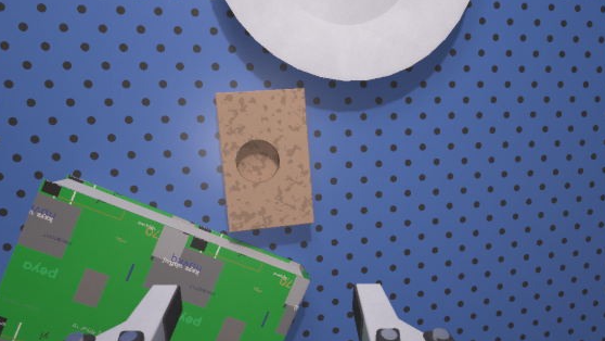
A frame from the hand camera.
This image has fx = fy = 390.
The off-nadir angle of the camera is 10°.
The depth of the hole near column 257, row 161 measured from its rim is 1 centimeter.
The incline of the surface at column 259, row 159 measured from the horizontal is 0°.
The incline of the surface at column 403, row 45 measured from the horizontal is 21°.
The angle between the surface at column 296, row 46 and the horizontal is 21°.
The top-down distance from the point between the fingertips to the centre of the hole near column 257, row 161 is 4 centimeters.
